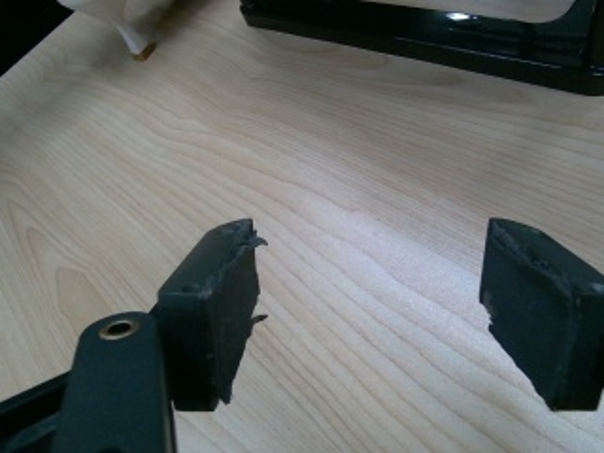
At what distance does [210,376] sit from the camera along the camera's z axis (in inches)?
2.86

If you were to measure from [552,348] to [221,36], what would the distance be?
0.338 m

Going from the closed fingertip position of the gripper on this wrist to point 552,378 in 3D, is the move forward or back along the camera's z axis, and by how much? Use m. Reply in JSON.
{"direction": "back", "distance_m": 0.042}

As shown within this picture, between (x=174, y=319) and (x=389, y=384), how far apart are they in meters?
0.112

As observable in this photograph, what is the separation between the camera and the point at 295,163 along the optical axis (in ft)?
0.768

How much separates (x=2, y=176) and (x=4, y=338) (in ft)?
0.538

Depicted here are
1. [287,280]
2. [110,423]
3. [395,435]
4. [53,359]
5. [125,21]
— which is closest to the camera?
[110,423]

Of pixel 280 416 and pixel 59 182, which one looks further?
pixel 59 182

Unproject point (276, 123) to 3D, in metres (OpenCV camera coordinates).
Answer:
(-0.015, -0.064, 0.258)

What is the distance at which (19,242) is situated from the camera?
30.3cm

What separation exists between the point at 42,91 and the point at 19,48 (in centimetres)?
13.4

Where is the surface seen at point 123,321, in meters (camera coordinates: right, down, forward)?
(-0.029, 0.016, 0.071)

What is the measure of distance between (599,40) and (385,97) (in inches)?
4.09

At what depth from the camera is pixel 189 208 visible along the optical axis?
0.824 ft

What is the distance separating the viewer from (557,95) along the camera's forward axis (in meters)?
0.187

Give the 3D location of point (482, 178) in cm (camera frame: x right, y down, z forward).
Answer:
(8.3, -2.2, 18.2)

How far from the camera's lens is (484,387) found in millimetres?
142

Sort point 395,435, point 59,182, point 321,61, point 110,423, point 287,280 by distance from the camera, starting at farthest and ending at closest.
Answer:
1. point 59,182
2. point 321,61
3. point 287,280
4. point 395,435
5. point 110,423

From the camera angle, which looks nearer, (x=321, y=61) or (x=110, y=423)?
(x=110, y=423)

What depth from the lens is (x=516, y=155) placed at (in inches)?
7.12

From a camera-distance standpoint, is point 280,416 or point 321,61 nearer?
point 280,416

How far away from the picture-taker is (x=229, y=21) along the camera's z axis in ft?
1.131

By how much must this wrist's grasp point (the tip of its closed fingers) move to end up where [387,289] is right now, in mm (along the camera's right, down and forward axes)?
(19, 21, 64)

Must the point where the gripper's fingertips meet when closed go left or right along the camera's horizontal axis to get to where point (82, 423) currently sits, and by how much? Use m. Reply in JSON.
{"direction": "left", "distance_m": 0.045}

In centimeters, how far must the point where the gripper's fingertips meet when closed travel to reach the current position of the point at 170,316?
5.8

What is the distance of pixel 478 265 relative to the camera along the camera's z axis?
0.539 feet

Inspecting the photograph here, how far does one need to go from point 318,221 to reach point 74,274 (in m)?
0.160
